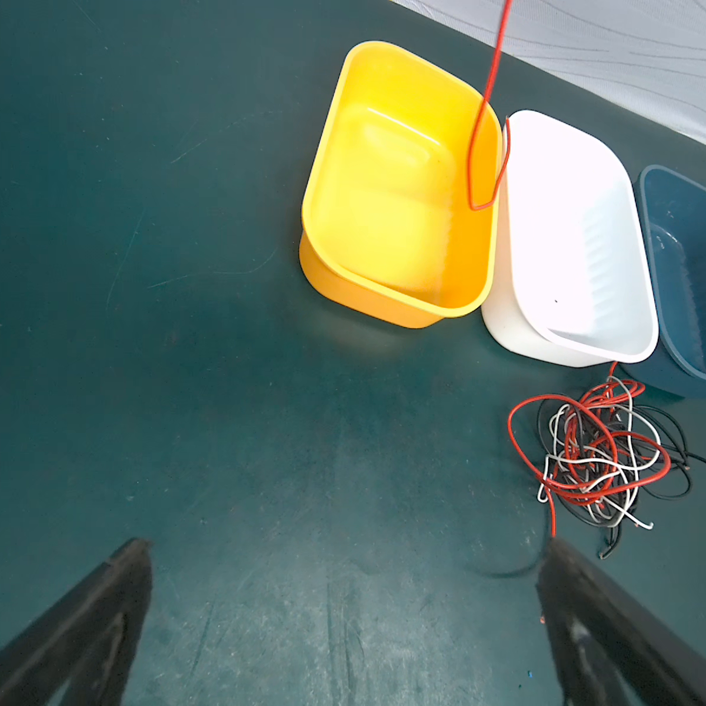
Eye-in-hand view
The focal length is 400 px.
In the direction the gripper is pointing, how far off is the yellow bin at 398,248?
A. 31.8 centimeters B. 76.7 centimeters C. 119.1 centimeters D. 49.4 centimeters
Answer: A
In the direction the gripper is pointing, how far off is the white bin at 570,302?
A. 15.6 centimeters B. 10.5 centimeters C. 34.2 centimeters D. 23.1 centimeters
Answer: C
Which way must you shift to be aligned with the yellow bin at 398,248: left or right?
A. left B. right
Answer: B
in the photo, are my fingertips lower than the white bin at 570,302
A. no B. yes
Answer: B
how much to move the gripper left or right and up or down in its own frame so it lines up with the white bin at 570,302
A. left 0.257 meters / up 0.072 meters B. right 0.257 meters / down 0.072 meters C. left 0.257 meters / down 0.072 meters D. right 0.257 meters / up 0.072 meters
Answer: B
